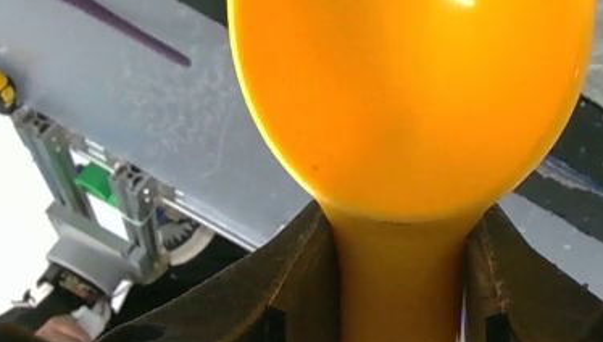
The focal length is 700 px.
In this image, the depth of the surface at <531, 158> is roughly 11 centimeters.
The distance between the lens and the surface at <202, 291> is 10 centimeters.
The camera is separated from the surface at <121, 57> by 60 centimeters.
